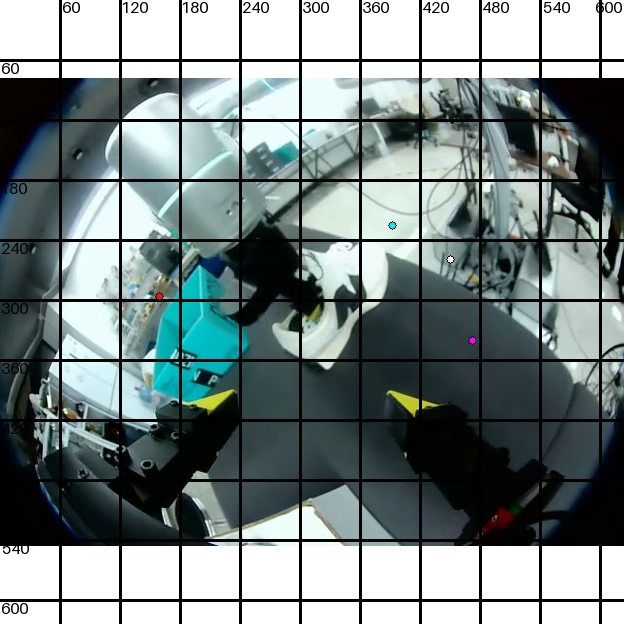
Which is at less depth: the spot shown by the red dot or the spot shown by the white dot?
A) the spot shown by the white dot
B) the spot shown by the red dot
A
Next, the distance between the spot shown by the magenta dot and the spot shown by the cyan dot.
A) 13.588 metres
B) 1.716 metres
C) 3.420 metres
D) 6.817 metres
B
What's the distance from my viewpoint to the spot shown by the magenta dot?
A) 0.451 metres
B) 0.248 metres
B
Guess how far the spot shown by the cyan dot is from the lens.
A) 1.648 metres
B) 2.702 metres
A
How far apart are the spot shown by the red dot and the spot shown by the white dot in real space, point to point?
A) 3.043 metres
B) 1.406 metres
A
